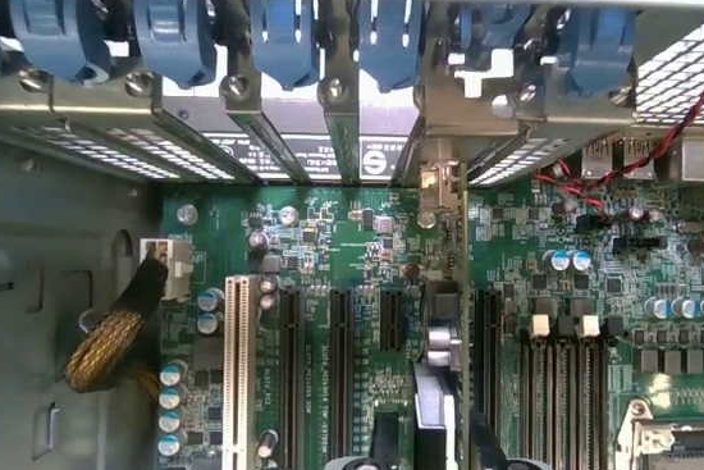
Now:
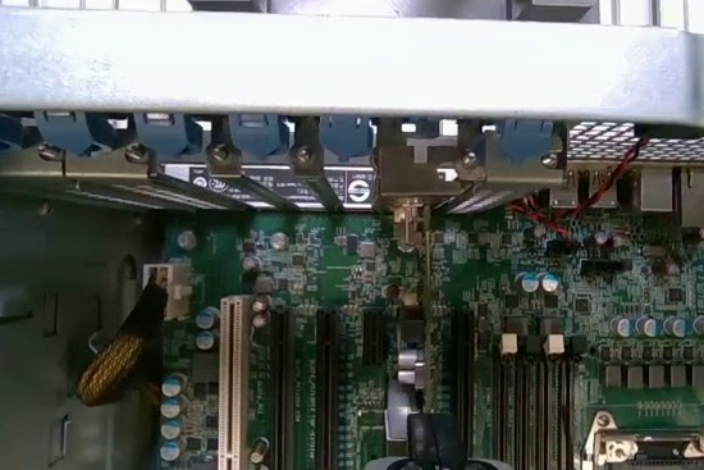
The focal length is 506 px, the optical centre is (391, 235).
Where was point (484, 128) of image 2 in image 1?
[543, 61]
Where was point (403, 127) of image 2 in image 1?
[450, 59]
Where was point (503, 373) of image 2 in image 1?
[532, 358]
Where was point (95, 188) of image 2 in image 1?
[88, 133]
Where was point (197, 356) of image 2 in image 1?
[199, 341]
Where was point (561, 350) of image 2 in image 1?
[595, 332]
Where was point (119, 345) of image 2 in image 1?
[114, 321]
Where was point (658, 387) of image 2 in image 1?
[696, 373]
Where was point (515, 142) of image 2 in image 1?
[584, 71]
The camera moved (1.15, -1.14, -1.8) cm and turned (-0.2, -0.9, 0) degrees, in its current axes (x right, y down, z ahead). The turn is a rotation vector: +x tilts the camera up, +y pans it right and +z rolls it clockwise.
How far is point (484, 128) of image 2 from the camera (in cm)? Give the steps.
Match in image 1: (543, 61)
Lens distortion: small
With the camera's turn undone = (543, 61) rotated by (0.2, 0.9, 0) degrees = (552, 58)
Parallax in y = 58 - 128 = -70 px
Pixels from centre = 58 - 235 = -177 px
Depth = (focal length * move down - pixels from centre * move ahead) / parallax = (506 * (-1.14) - (-177) * (-1.8)) / (-70) = (-576.84 - 318.6) / (-70) = -895.44 / (-70) = 12.8 cm
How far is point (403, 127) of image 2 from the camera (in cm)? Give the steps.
Match in image 1: (450, 59)
Lens distortion: small
With the camera's turn undone = (450, 59) rotated by (0.2, 0.9, 0) degrees = (458, 57)
Parallax in y = 57 - 127 = -70 px
Pixels from centre = 57 - 235 = -178 px
Depth = (focal length * move down - pixels from centre * move ahead) / parallax = (506 * (-1.14) - (-178) * (-1.8)) / (-70) = (-576.84 - 320.4) / (-70) = -897.24 / (-70) = 12.8 cm
